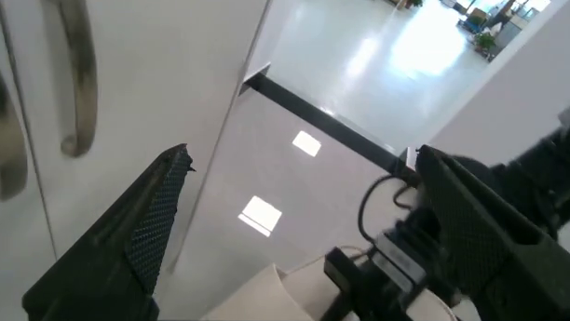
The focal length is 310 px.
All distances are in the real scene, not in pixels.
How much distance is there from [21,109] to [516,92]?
134.3 cm

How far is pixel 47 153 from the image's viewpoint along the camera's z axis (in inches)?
8.50

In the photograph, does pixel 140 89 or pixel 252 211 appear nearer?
pixel 140 89

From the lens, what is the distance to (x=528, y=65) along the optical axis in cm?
102.7

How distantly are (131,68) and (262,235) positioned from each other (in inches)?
35.87

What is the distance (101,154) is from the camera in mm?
270

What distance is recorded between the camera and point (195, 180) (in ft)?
1.782

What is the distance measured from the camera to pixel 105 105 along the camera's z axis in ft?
0.815

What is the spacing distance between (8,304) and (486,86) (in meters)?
1.392

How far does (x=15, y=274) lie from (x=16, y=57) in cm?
18.5

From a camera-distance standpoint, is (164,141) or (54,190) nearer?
(54,190)

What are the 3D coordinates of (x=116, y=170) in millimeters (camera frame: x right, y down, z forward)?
(-167, 10, 300)

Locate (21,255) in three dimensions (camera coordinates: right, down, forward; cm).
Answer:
(-21.2, 7.6, 23.9)

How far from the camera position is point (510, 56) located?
1.060 m

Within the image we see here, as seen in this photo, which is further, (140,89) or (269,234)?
(269,234)

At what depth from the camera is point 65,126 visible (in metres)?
0.220

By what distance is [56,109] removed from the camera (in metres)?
0.207

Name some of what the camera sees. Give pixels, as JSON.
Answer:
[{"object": "floor", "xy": [261, 215]}]
